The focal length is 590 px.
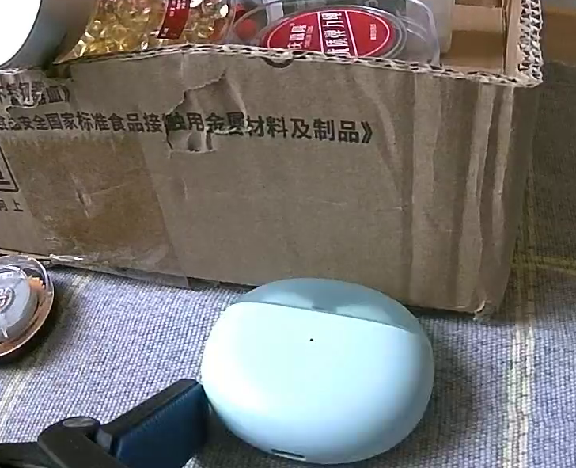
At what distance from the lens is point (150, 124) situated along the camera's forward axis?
0.483 feet

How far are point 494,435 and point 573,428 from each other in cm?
2.2

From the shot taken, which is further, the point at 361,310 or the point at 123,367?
the point at 123,367

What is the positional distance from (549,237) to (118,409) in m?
0.150

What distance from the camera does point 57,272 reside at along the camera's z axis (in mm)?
203

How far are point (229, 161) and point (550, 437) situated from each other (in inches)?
4.29

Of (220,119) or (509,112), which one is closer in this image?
(509,112)

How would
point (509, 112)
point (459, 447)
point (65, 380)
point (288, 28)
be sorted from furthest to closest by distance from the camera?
point (288, 28) > point (65, 380) > point (459, 447) > point (509, 112)

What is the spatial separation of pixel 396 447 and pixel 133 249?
0.099m

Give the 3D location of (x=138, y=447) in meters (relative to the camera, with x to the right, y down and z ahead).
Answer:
(-0.029, 0.039, 0.103)

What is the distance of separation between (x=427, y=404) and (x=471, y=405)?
0.019 meters

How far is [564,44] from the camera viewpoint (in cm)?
30.7

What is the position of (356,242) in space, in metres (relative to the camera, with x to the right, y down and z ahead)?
(0.018, 0.002, 0.153)

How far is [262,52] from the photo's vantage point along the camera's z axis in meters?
0.128

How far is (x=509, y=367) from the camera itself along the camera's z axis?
152mm

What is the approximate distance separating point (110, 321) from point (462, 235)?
11.3cm

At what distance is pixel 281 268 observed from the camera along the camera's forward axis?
0.168m

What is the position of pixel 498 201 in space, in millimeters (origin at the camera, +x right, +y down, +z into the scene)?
(49, -8, 133)

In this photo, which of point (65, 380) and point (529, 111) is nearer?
point (529, 111)

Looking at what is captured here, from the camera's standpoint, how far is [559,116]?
0.245 metres

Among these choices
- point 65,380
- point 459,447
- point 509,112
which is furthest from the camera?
point 65,380

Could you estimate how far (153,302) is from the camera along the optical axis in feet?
0.616

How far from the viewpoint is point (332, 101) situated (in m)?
0.128
